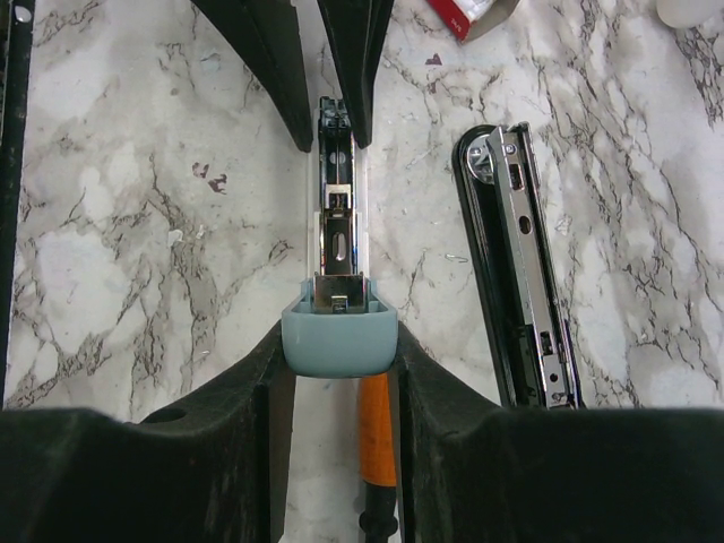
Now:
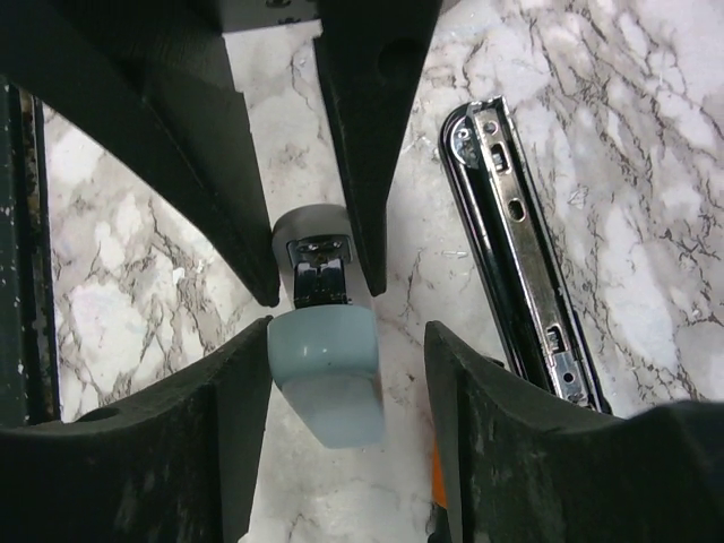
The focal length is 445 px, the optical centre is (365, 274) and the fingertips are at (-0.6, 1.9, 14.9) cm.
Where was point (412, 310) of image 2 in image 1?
[412, 305]
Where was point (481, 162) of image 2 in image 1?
[495, 178]
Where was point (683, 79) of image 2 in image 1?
[650, 144]
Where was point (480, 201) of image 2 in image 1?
[484, 213]
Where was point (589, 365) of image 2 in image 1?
[573, 369]
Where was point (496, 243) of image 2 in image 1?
[496, 253]
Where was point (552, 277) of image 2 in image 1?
[548, 288]
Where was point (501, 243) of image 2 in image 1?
[505, 253]
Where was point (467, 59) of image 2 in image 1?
[484, 87]
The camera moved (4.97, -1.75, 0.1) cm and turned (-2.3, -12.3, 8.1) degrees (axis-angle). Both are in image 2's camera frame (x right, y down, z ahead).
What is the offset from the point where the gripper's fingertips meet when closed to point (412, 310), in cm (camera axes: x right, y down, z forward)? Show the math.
Match in image 1: (412, 305)
Lens distortion: small
Corrected for the turn = (412, 305) rotated by (2.3, 12.3, -8.1) degrees = (515, 274)
Shift in x = 515 - 412 = 103 px
Pixels from centre = 515 - 365 = 150 px
Depth = (focal length * move right - pixels from centre * move ahead) / shift = (445 * 4.97 - 150 * 0.1) / 103 = (2211.65 - 15) / 103 = 2196.65 / 103 = 21.3 cm
Right of the camera = (x - centre x) * depth / focal length = (412 - 365) * 21.3 / 445 = 2.2 cm
Down from the camera = (y - centre y) * depth / focal length = (310 - 274) * 21.3 / 445 = 1.7 cm
Offset = (right, down, depth) - fingertips = (2.2, 1.7, 21.3) - (-0.6, 1.9, 14.9) = (2.8, -0.2, 6.4) cm
Would the fingertips close on that exact spot? no
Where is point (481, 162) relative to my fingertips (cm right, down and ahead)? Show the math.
Match in image 1: (495, 178)
Lens distortion: small
Corrected for the turn = (495, 178) rotated by (2.3, 12.3, -8.1) degrees = (591, 123)
Shift in x = 591 - 481 = 110 px
Pixels from centre = 591 - 365 = 226 px
Depth = (focal length * move right - pixels from centre * move ahead) / shift = (445 * 4.97 - 226 * 0.1) / 110 = (2211.65 - 22.6) / 110 = 2189.05 / 110 = 19.9 cm
Right of the camera = (x - centre x) * depth / focal length = (481 - 365) * 19.9 / 445 = 5.2 cm
Down from the camera = (y - centre y) * depth / focal length = (162 - 274) * 19.9 / 445 = -5.0 cm
Offset = (right, down, depth) - fingertips = (5.2, -5.0, 19.9) - (-0.6, 1.9, 14.9) = (5.8, -6.9, 5.0) cm
Would the fingertips close on that exact spot? no
